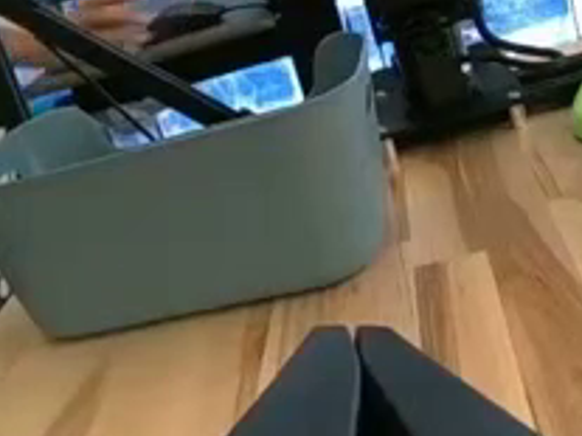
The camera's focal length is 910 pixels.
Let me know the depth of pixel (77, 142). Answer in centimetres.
About 70.5 cm from the camera.
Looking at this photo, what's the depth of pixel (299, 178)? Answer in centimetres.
Approximately 51.8 cm.
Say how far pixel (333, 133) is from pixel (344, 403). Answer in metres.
roughly 0.437 m
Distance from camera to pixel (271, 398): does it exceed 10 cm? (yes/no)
no
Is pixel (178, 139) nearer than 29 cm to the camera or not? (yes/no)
no
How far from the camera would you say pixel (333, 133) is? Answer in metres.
Depth: 0.514 m.
